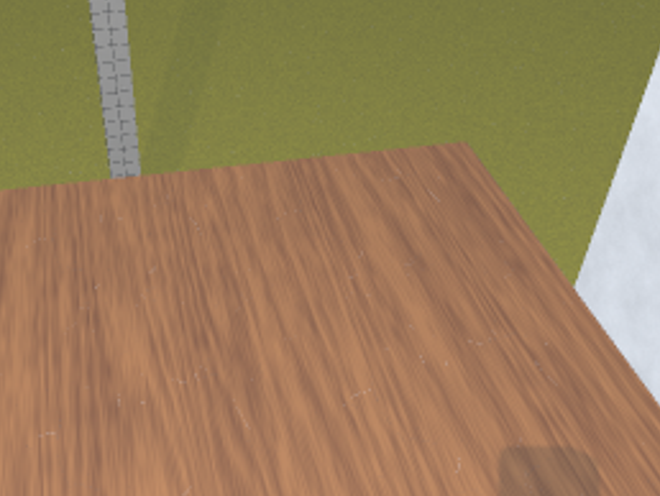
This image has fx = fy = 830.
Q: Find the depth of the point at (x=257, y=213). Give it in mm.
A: 701 millimeters.
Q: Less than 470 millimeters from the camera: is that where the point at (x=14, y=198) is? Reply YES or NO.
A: NO.
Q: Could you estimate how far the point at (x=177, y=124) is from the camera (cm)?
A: 218.6 centimeters.
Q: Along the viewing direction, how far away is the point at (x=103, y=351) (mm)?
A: 561 millimeters.
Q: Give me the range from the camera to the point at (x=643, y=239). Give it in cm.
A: 86.7 centimeters.
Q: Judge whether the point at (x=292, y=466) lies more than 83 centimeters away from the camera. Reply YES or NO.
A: NO.
